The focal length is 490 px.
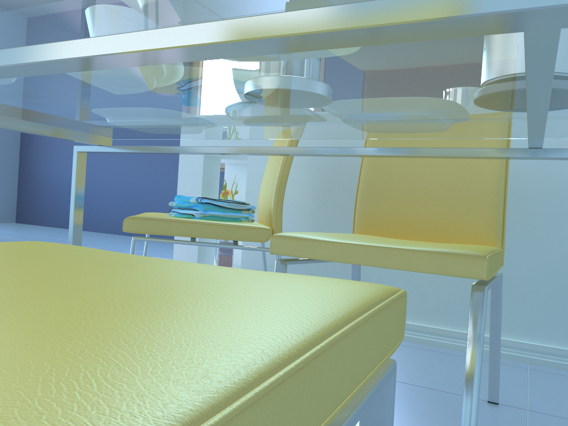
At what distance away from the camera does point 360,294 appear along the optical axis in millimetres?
307

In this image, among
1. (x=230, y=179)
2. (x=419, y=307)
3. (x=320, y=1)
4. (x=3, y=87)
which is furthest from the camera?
(x=230, y=179)

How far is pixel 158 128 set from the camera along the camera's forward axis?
3.43 feet

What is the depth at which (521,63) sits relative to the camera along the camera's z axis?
45 centimetres

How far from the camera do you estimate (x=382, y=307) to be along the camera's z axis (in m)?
0.30

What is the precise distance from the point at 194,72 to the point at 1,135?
617cm

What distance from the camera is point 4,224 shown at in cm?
568

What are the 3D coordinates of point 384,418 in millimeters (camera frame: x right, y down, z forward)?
(72, 147, 352)

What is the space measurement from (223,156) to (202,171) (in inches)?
4.3

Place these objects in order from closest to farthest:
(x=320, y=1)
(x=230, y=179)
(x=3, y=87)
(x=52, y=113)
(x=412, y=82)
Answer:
(x=320, y=1) < (x=412, y=82) < (x=3, y=87) < (x=52, y=113) < (x=230, y=179)

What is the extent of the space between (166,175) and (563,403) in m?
4.28

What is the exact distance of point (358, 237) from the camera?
3.27ft

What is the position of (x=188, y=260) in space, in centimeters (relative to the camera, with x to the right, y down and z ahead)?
(-41, 20, 209)

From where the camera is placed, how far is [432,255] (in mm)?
785

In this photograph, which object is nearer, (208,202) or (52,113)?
(52,113)

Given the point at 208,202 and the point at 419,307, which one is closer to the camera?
the point at 208,202

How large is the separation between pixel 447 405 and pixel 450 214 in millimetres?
439

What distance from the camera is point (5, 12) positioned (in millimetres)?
406

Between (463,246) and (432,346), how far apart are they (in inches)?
32.6

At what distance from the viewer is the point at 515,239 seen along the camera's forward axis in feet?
5.02

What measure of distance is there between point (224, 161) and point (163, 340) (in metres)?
2.17

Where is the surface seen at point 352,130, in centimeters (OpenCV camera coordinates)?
(13, -15, 90)

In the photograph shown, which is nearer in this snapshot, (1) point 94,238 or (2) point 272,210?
(2) point 272,210
